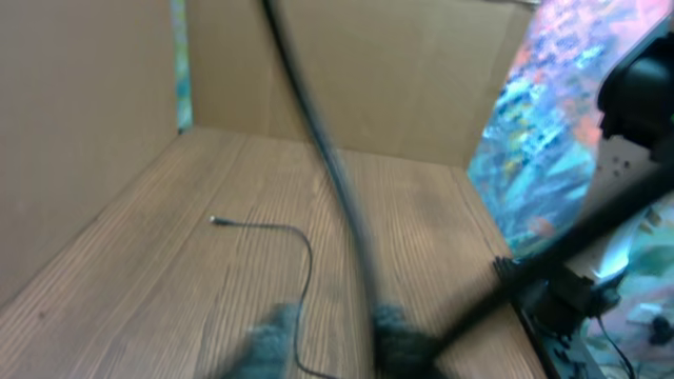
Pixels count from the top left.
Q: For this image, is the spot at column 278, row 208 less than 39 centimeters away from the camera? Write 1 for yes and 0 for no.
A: 0
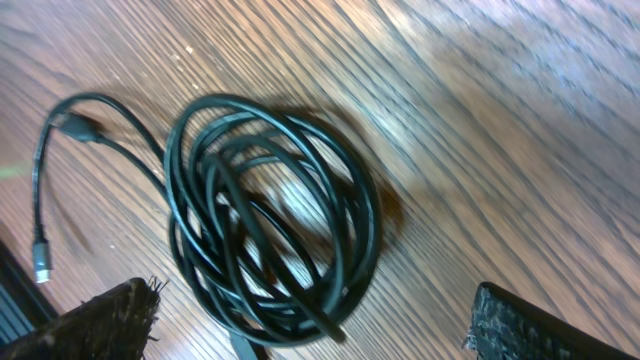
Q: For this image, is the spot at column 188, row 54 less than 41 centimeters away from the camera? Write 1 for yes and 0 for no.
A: 1
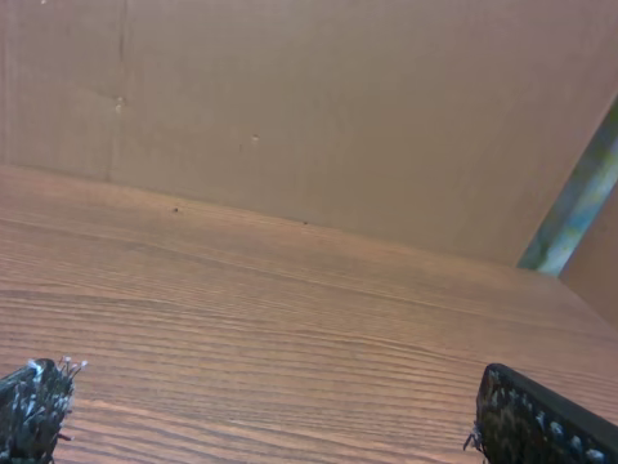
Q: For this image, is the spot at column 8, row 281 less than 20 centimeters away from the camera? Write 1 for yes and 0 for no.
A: 0
